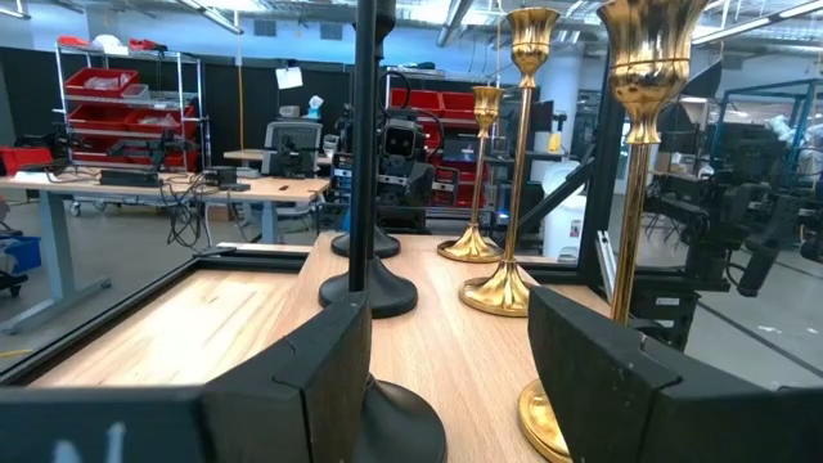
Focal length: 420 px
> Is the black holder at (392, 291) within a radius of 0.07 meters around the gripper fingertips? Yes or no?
No
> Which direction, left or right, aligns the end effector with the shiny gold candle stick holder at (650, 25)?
Should be right.
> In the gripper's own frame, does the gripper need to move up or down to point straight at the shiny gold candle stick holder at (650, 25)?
You'd move up.
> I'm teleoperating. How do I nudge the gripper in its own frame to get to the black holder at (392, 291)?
Shift 0.025 meters left, 0.075 meters down and 0.153 meters forward.
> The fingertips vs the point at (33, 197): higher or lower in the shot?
The fingertips are lower in the shot.
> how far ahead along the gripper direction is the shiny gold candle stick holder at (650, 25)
0.049 meters in the pointing direction.
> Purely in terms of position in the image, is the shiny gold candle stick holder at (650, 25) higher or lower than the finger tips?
The shiny gold candle stick holder at (650, 25) is higher in the image.
